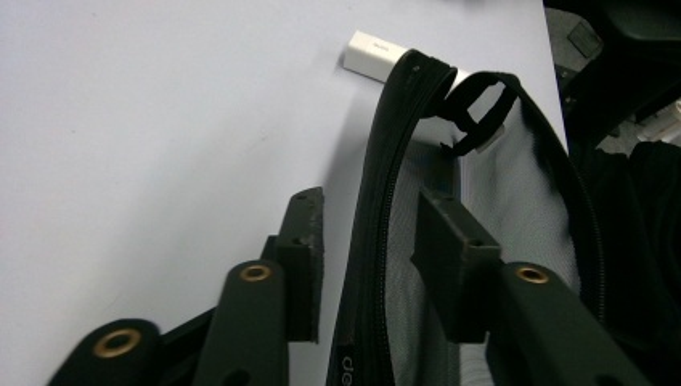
- camera to the spot at (554, 291) distance pls
- 6.4cm.
- Distance from camera to the spot at (395, 32): does it exceed 12cm? (yes/no)
- Yes.
- How far back from the lens is the spot at (484, 100)?
- 19.0cm.
- What's the spatial distance between the spot at (347, 232) and the spot at (498, 39)?
- 22.9cm.
- Is the spot at (498, 39) less than 60cm away from where the picture was taken? (yes/no)
- Yes.
- Distance from the spot at (495, 102) to the spot at (32, 365)?
- 23.7cm.
- Work out how far the spot at (347, 232) is from the camera's viewpoint.
- 18.6cm.
- Does the gap between the lens and the spot at (495, 102) exceed 40cm? (yes/no)
- No.
